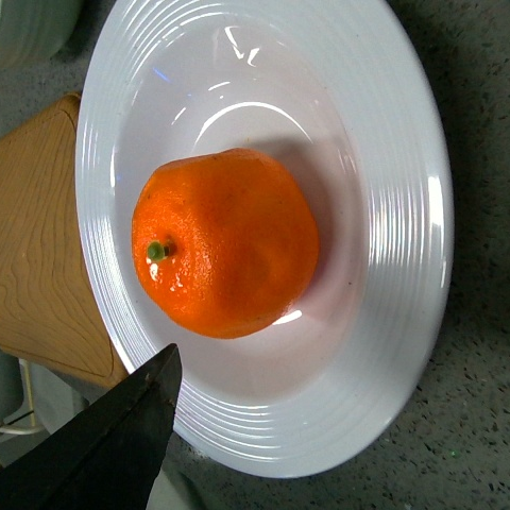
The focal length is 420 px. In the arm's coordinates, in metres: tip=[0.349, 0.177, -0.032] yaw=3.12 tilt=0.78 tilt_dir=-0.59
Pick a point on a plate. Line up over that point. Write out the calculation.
Plate: at (316, 84)
Spot straight below the gripper: (407, 325)
Error right in the image ≈ -0.046 m
Error up in the image ≈ 0.078 m
Image right, in the arm's axes = (cos(yaw), sin(yaw)) = (cos(3.12), sin(3.12)) = (-1.000, 0.022)
Image up, in the arm's axes = (-sin(yaw), cos(yaw)) = (-0.022, -1.000)
Move = error right * image right + error up * image up = -0.046 * (-1.000, 0.022) + 0.078 * (-0.022, -1.000) = (0.044, -0.079) m
New position = tip + move = (0.349, 0.177) + (0.044, -0.079) = (0.393, 0.098) m
Length of the move = sqrt(0.044^2 + (-0.079)^2) = 0.090 m
Lined up already (within 0.02 m)? 0.090 >= 0.02, so no
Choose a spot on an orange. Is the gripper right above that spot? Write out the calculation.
Orange: at (226, 239)
Spot straight below the gripper: (407, 325)
Error right in the image ≈ -0.053 m
Error up in the image ≈ 0.024 m
Image right, in the arm's axes = (cos(yaw), sin(yaw)) = (cos(3.12), sin(3.12)) = (-1.000, 0.022)
Image up, in the arm's axes = (-sin(yaw), cos(yaw)) = (-0.022, -1.000)
Move = error right * image right + error up * image up = -0.053 * (-1.000, 0.022) + 0.024 * (-0.022, -1.000) = (0.052, -0.025) m
New position = tip + move = (0.349, 0.177) + (0.052, -0.025) = (0.401, 0.152) m
Length of the move = sqrt(0.052^2 + (-0.025)^2) = 0.058 m
Lined up (within 0.02 m)? 0.058 >= 0.02, so no
